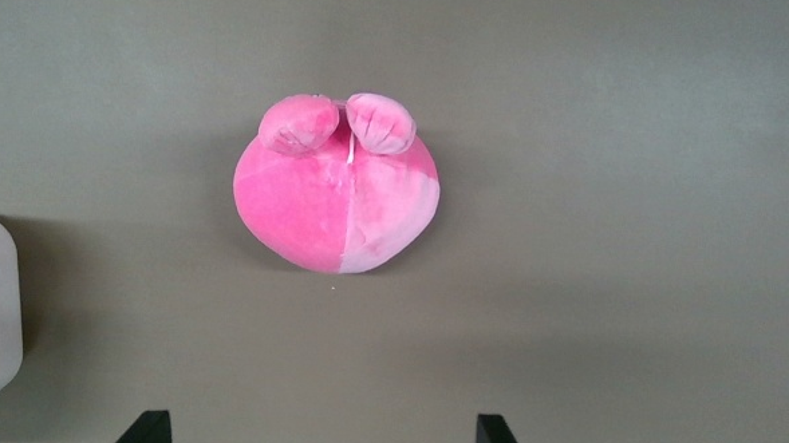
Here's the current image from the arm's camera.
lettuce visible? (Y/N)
N.

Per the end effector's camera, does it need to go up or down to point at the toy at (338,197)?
Up, in its own frame.

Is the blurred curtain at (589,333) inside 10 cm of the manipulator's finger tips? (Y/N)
I can't tell, because I don't see any blurred curtain.

